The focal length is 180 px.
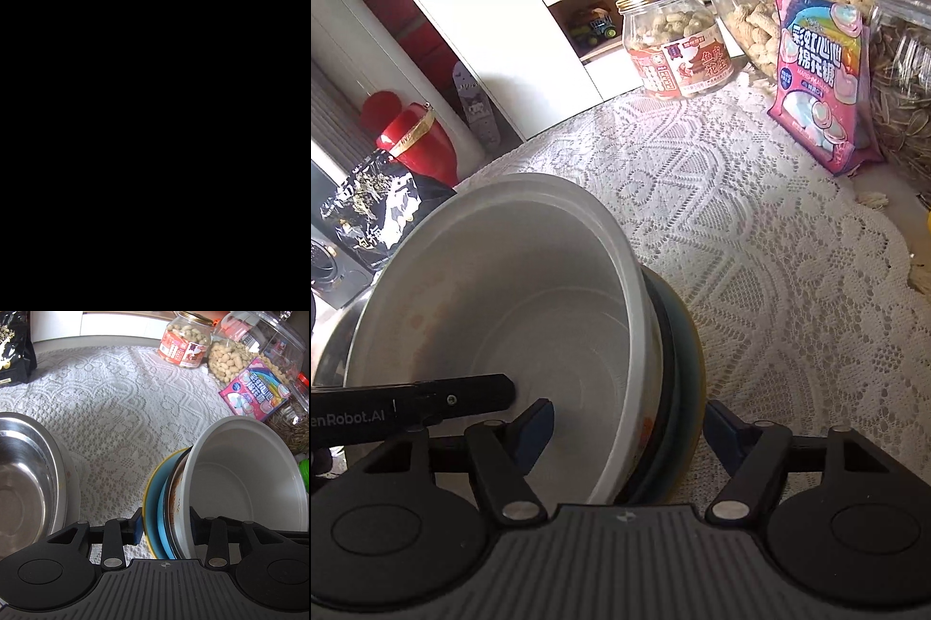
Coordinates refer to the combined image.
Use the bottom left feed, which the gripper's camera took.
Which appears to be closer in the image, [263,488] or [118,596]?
[118,596]

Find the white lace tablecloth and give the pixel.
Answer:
[117, 405]

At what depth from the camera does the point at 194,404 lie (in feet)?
1.083

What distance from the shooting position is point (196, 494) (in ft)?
0.509

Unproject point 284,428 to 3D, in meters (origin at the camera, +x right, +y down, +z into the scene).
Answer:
(0.262, -0.076, 0.283)

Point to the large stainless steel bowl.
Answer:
(9, 482)

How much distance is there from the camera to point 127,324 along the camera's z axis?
1178 mm

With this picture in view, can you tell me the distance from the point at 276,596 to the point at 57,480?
0.485 ft

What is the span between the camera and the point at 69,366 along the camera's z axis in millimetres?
299

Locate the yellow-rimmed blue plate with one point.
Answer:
[151,501]

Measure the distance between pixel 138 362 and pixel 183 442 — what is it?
235mm

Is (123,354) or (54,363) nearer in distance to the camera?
(54,363)

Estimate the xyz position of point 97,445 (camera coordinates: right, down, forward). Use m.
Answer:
(-0.077, -0.027, 0.232)

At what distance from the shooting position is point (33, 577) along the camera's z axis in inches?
1.71

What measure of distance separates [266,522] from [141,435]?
201mm

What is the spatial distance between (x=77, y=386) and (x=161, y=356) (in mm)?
239

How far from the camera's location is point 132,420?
26.8 cm

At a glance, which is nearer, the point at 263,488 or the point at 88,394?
the point at 263,488

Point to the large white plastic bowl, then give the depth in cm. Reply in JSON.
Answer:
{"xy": [247, 482], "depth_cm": 17.1}

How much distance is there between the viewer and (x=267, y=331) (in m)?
0.272

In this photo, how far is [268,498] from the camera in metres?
0.154
